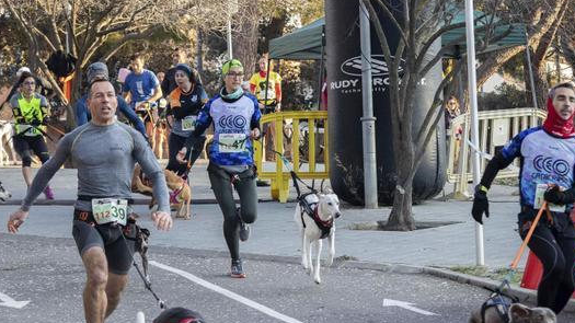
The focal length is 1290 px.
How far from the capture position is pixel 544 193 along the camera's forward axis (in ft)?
28.5

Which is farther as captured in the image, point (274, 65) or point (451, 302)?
point (274, 65)

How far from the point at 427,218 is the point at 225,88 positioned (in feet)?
16.7

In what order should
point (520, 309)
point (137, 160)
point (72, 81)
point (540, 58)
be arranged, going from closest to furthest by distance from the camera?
1. point (520, 309)
2. point (137, 160)
3. point (540, 58)
4. point (72, 81)

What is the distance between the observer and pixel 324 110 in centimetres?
2145

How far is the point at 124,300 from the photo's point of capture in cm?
1101

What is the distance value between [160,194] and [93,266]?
0.64 m

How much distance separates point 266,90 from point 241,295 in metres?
10.9

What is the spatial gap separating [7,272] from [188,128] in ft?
16.3

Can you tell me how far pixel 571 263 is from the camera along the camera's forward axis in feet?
28.7

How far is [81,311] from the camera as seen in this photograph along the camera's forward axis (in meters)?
10.5

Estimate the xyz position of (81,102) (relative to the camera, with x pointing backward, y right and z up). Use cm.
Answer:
(-1652, -265, 76)

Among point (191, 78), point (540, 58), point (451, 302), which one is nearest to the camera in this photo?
point (451, 302)

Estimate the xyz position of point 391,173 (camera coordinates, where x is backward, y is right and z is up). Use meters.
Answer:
(-18.44, 1.48, -0.17)

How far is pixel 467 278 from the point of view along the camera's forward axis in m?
11.8

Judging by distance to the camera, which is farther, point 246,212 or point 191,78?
point 191,78

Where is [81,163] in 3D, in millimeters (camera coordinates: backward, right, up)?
(-8378, -1344, -14)

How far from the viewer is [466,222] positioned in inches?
636

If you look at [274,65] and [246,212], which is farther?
[274,65]

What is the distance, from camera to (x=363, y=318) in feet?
33.5

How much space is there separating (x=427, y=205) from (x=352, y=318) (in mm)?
8783

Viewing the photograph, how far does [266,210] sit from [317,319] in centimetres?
878

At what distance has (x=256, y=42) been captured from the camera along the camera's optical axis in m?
41.0
